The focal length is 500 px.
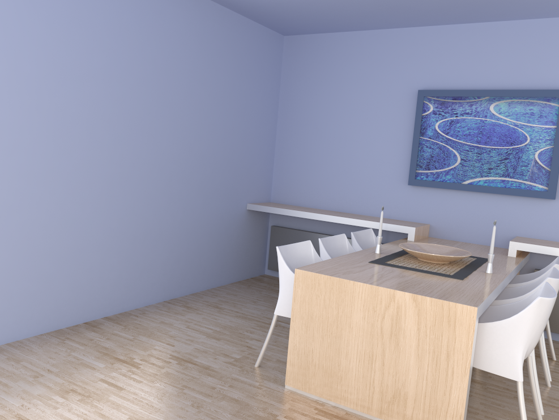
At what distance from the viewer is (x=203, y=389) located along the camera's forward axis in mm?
2858

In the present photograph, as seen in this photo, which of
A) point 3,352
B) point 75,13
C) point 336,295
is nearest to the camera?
point 336,295

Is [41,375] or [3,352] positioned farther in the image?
[3,352]

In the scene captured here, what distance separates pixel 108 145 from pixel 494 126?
3240 mm

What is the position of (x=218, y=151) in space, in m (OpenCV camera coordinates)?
(-0.59, -0.56, 4.85)

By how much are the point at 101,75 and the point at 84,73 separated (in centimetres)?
14

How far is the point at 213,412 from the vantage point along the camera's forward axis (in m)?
2.62

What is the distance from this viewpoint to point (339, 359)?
2765mm

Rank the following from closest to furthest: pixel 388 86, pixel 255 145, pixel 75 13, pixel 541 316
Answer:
pixel 541 316 < pixel 75 13 < pixel 388 86 < pixel 255 145

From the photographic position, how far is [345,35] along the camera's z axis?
519cm

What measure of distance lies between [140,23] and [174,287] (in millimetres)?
2246

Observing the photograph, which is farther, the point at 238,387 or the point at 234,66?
the point at 234,66

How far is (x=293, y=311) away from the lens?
2.91 metres

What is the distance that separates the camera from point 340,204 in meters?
5.29

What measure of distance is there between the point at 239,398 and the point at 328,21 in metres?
3.61

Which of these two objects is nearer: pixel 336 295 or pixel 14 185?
pixel 336 295

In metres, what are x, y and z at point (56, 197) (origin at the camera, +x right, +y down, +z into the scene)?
(-1.53, -0.09, 3.45)

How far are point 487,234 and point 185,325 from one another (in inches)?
109

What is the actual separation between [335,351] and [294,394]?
1.22 ft

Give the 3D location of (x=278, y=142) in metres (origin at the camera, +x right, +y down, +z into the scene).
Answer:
(-0.01, -0.76, 5.66)

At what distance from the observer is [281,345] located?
11.9 feet

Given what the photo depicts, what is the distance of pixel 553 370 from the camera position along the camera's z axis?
3582mm

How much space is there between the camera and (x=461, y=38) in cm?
458
